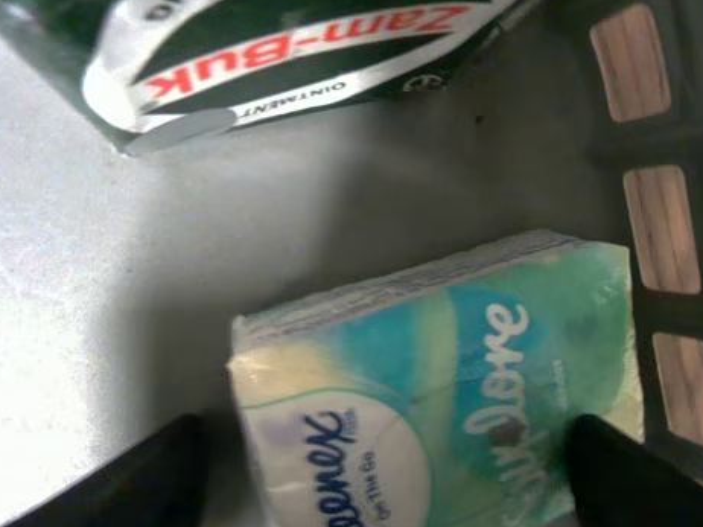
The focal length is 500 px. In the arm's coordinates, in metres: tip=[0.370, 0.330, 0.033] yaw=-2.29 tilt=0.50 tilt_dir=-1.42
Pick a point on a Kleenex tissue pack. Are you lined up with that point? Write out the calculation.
Kleenex tissue pack: at (442, 392)
Spot straight below the gripper: (378, 443)
Gap right in the picture ≈ 0.005 m
Gap up in the picture ≈ 0.015 m
Picture right, in the arm's axes = (cos(yaw), sin(yaw)) = (cos(-2.29), sin(-2.29)) = (-0.659, -0.752)
Picture up, in the arm's axes = (-sin(yaw), cos(yaw)) = (0.752, -0.659)
Move = gap right · picture right + gap up · picture up = 0.005 · (-0.659, -0.752) + 0.015 · (0.752, -0.659) = (0.008, -0.014) m
Goal = tip + move = (0.370, 0.330) + (0.008, -0.014) = (0.378, 0.316) m
Distance to move = √(0.008² + (-0.014)²) = 0.016 m
Lined up (within 0.02 m)? 0.016 < 0.02, so yes
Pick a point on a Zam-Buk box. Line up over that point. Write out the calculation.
Zam-Buk box: at (303, 63)
Spot straight below the gripper: (378, 443)
Gap right in the picture ≈ -0.018 m
Gap up in the picture ≈ 0.064 m
Picture right, in the arm's axes = (cos(yaw), sin(yaw)) = (cos(-2.29), sin(-2.29)) = (-0.659, -0.752)
Picture up, in the arm's axes = (-sin(yaw), cos(yaw)) = (0.752, -0.659)
Move = gap right · picture right + gap up · picture up = -0.018 · (-0.659, -0.752) + 0.064 · (0.752, -0.659) = (0.060, -0.029) m
Goal = tip + move = (0.370, 0.330) + (0.060, -0.029) = (0.430, 0.301) m
Distance to move = √(0.060² + (-0.029)²) = 0.067 m
Already lined up (within 0.02 m)? 0.067 ≥ 0.02, so no
